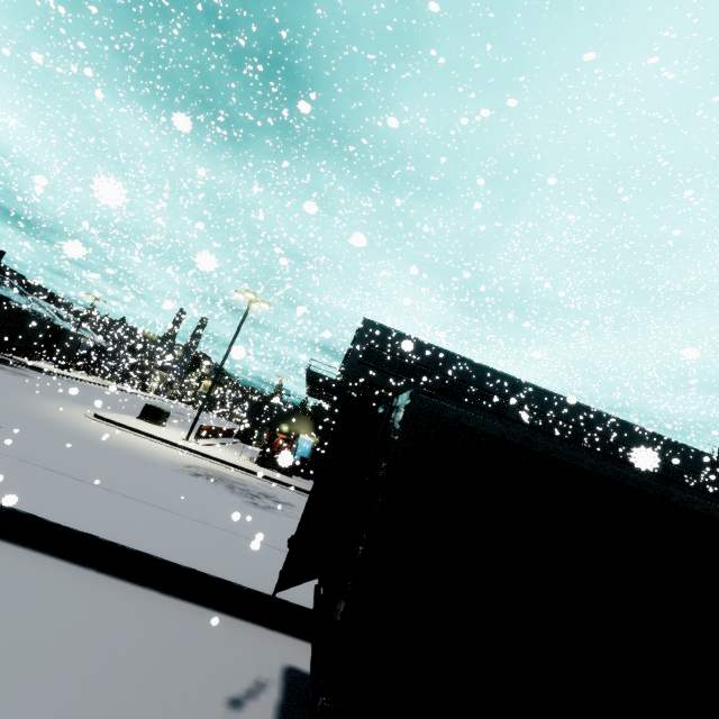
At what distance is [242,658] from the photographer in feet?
16.5

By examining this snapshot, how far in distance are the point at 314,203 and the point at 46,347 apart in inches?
1625

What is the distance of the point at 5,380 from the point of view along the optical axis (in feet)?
69.6

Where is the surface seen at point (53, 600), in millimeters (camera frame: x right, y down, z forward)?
(-4108, 3234, 4824)

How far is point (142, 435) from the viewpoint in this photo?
19.1 meters

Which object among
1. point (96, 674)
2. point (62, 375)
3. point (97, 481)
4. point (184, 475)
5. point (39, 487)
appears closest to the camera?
point (96, 674)

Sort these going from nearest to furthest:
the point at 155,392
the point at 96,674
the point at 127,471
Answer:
the point at 96,674
the point at 127,471
the point at 155,392

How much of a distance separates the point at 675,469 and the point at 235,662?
152 ft

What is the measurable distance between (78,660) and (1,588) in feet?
5.61

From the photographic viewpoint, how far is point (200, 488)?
42.2 feet

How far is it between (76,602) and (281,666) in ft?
9.77

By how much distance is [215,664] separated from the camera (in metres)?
4.75

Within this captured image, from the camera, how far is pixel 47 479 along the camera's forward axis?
7.65 m

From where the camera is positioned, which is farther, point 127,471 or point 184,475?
point 184,475

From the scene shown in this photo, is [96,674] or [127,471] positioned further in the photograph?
[127,471]

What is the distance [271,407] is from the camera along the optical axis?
3938cm

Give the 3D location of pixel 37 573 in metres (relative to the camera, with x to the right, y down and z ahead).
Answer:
(-4.71, 3.13, 5.26)

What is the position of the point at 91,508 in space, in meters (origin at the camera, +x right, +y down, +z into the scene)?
(-5.21, 2.90, 7.00)

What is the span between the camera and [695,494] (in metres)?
3.70

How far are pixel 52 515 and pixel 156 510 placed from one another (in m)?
2.28

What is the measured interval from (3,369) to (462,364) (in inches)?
1462

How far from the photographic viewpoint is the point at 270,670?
5016 millimetres
